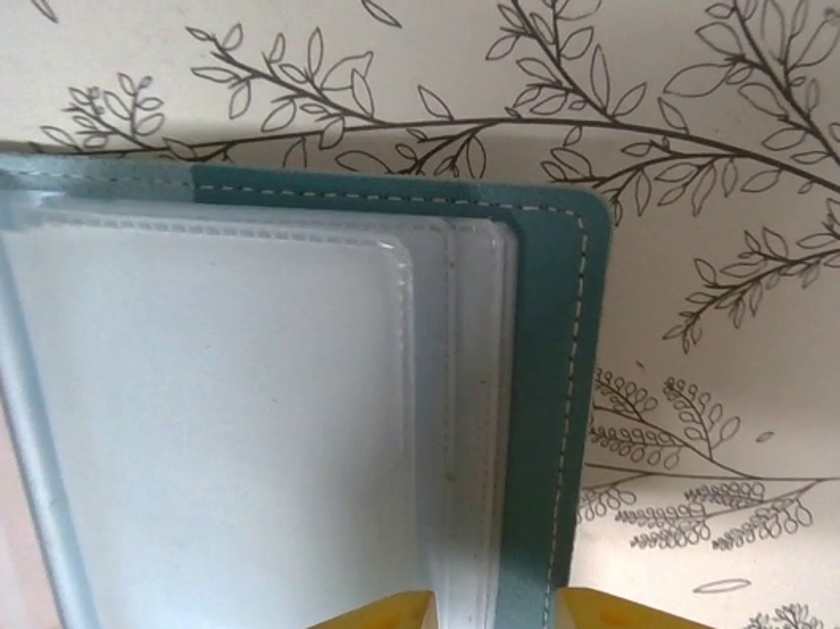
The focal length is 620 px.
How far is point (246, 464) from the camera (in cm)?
10.0
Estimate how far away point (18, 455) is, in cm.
9.9
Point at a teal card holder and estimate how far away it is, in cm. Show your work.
Pixel: (240, 353)
Endpoints: (14, 439), (578, 475)
Span in pixels = √((578 − 14)² + (475 − 439)²) = 565 px
Real span ≈ 9.2 cm
Depth = focal length × real span / span in pixels = 620 × 9.2 / 565 = 10.1 cm
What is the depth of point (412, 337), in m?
0.092
